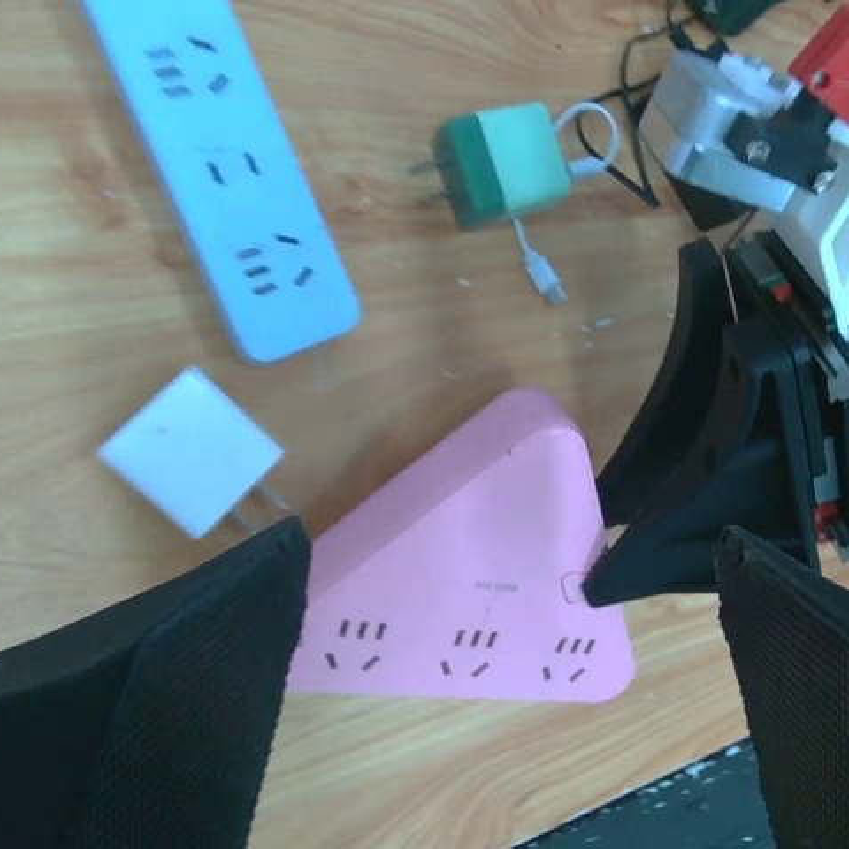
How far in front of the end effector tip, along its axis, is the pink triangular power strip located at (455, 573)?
4.7 cm along the approach axis.
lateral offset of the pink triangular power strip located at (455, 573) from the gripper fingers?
Maybe 1.9 cm left.
